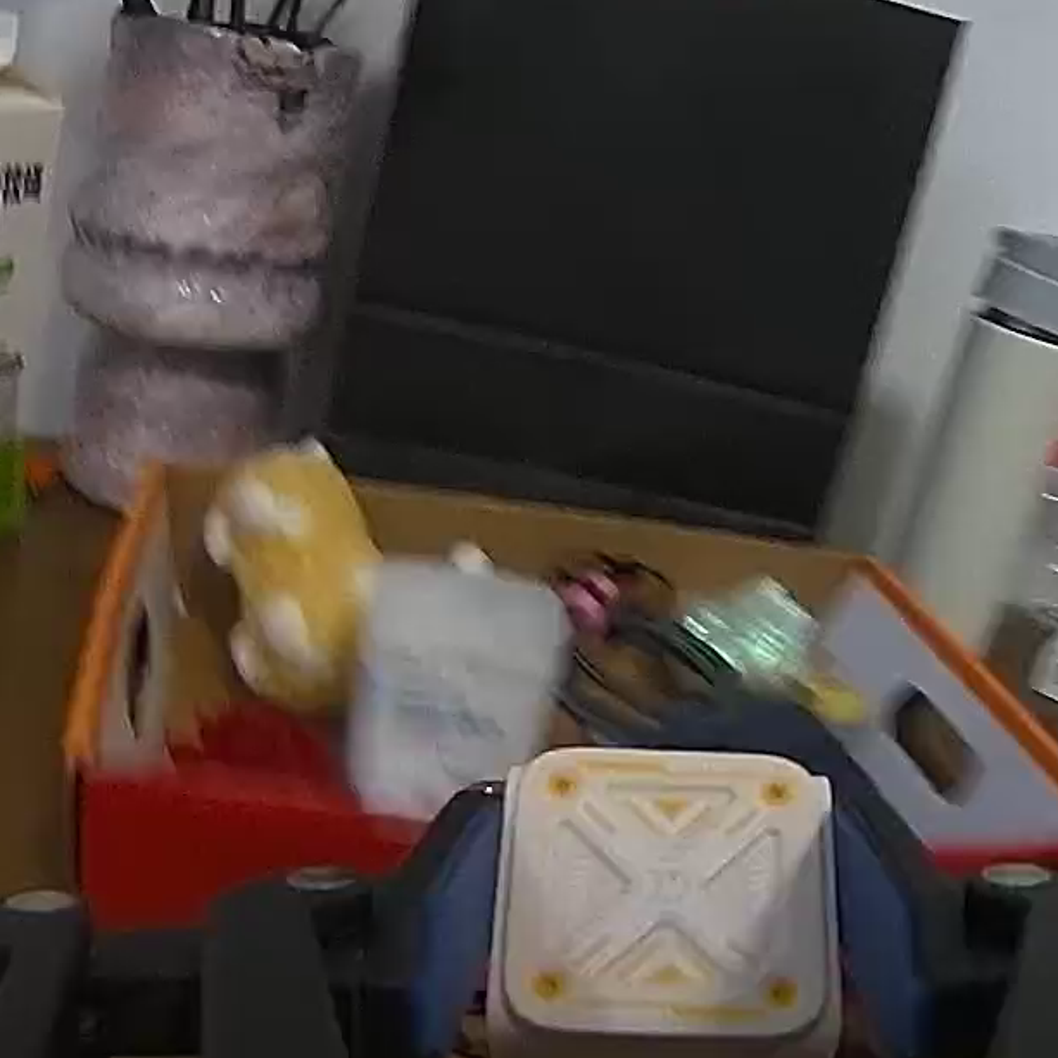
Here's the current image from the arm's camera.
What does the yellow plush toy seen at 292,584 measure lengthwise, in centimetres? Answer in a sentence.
At its longest, the yellow plush toy seen at 292,584 measures roughly 9.9 centimetres.
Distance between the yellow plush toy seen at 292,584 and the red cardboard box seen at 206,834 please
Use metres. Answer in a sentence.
distance from the yellow plush toy seen at 292,584 to the red cardboard box seen at 206,834 is roughly 0.158 metres
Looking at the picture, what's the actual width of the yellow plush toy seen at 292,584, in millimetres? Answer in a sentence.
The yellow plush toy seen at 292,584 is roughly 57 millimetres across.
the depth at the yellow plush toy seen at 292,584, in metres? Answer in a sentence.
In this image, the depth of the yellow plush toy seen at 292,584 is roughly 0.452 metres.
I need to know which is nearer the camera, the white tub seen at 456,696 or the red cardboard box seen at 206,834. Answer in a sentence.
Of the red cardboard box seen at 206,834 and the white tub seen at 456,696, the one nearer the lens is the red cardboard box.
